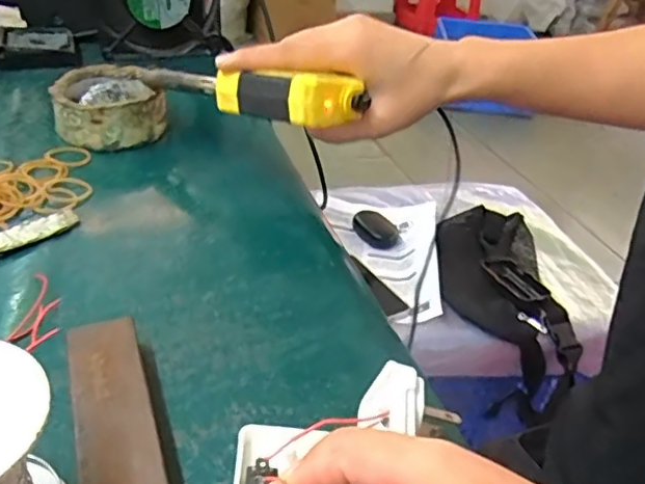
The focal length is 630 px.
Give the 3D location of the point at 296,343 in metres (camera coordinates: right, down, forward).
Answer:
(-0.013, 0.049, 0.304)

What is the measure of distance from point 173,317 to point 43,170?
0.185 meters

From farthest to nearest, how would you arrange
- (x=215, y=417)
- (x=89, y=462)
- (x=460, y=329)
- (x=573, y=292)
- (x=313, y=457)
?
1. (x=573, y=292)
2. (x=460, y=329)
3. (x=215, y=417)
4. (x=89, y=462)
5. (x=313, y=457)

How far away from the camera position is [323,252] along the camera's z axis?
369mm

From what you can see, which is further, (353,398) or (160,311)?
(160,311)

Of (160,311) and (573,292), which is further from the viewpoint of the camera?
(573,292)

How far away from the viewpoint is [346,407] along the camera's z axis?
0.271 meters

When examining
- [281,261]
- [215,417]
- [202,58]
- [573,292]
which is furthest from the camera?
[573,292]

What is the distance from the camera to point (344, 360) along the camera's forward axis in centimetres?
29.3

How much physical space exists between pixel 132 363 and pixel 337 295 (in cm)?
11.6

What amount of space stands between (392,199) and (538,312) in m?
0.362

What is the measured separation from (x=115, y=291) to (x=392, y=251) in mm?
714

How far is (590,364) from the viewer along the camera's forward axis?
0.897 metres

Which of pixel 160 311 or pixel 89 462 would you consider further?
pixel 160 311

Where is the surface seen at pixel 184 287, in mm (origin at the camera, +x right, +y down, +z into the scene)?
(-74, 24, 333)

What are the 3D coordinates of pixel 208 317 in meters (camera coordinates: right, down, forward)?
(-0.058, 0.038, 0.316)

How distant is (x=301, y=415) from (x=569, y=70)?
0.306 meters

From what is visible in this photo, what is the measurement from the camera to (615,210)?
7.041 ft

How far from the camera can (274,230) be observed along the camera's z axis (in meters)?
0.392

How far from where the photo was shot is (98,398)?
0.245m

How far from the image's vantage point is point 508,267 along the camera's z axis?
3.104 feet

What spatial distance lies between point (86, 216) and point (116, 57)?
0.311 metres

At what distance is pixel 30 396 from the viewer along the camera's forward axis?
0.592 feet
